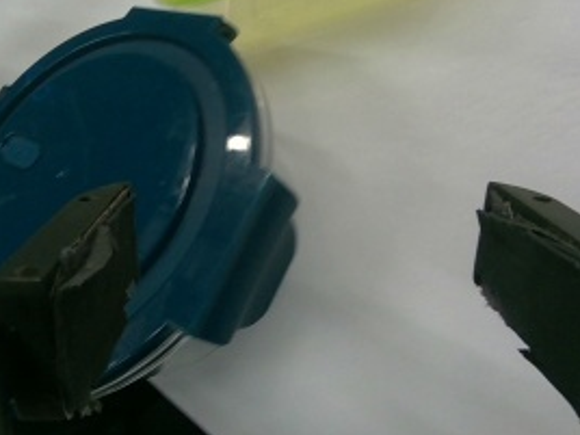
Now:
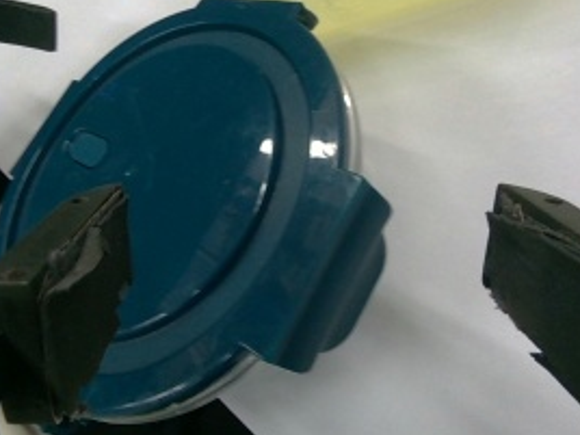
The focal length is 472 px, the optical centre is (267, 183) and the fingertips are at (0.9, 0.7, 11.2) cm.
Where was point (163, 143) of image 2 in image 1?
[94, 146]
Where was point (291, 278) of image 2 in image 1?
[210, 262]
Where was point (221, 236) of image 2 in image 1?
[154, 228]
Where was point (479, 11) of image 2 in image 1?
[383, 25]
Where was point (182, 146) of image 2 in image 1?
[113, 147]
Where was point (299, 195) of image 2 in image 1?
[217, 190]
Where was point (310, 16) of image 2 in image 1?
[232, 28]
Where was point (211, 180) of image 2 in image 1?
[139, 178]
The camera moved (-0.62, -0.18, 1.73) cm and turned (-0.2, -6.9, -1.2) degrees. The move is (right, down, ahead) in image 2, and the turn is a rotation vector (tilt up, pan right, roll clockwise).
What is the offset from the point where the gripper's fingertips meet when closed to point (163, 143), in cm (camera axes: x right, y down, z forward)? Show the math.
Same point in image 1: (94, 146)
Lens distortion: small
With the camera's turn undone = (94, 146) rotated by (0.2, 6.9, 1.2) degrees = (157, 143)
Disparity in x = 157 − 163 = -6 px, too small to triangulate
Depth ≈ 15.8 cm
Right of the camera = (x − centre x) × depth ÷ focal length = (163 − 267) × 15.8 ÷ 472 = -3.5 cm
Down from the camera = (y − centre y) × depth ÷ focal length = (143 − 183) × 15.8 ÷ 472 = -1.3 cm
From the fingertips = (right, down, depth) − fingertips = (-3.5, -1.3, 15.8) − (0.9, 0.7, 11.2) = (-4.4, -2.0, 4.6) cm
Is that point where the fingertips would close? no
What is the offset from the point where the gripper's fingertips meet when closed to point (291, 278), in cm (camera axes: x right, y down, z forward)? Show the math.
Same point in image 1: (210, 262)
Lens distortion: small
With the camera's turn undone = (210, 262) rotated by (0.2, 6.9, 1.2) degrees = (266, 259)
Disparity in x = 266 − 291 = -25 px
Pixels from centre = 266 − 267 = -1 px
Depth = (focal length × move right − pixels from centre × move ahead) ÷ disparity = (472 × (-0.62) − (-1) × 1.73) ÷ (-25) = (-292.64 − (-1.73)) ÷ (-25) = -290.91 ÷ (-25) = 11.6 cm
Right of the camera = (x − centre x) × depth ÷ focal length = (291 − 267) × 11.6 ÷ 472 = 0.6 cm
Down from the camera = (y − centre y) × depth ÷ focal length = (278 − 183) × 11.6 ÷ 472 = 2.3 cm
From the fingertips = (right, down, depth) − fingertips = (0.6, 2.3, 11.6) − (0.9, 0.7, 11.2) = (-0.3, 1.6, 0.4) cm
Is that point where the fingertips would close? maybe
